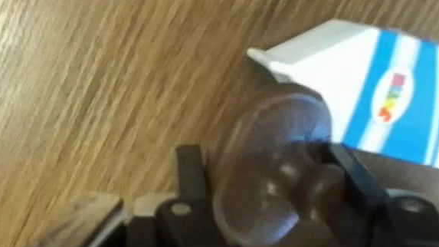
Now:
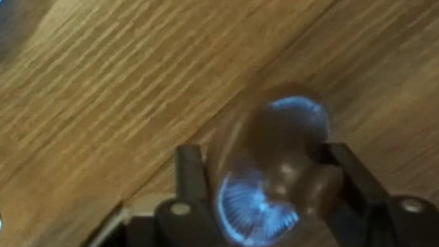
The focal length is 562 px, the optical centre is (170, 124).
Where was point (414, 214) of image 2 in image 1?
on the gripper
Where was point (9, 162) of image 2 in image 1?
out of view
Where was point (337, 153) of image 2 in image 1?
on the gripper
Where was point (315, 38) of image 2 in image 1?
out of view
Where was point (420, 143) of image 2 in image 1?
out of view
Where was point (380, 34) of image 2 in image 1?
out of view
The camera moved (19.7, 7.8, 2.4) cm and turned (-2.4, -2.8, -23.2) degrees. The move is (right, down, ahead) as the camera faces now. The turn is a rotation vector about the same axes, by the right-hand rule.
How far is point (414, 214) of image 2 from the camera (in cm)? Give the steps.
Same point in image 1: it moves with the camera, so can't triangulate
Estimated depth ≈ 12.5 cm
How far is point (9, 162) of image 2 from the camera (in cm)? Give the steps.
Same point in image 1: out of view, so can't triangulate
Estimated depth ≈ 21.5 cm
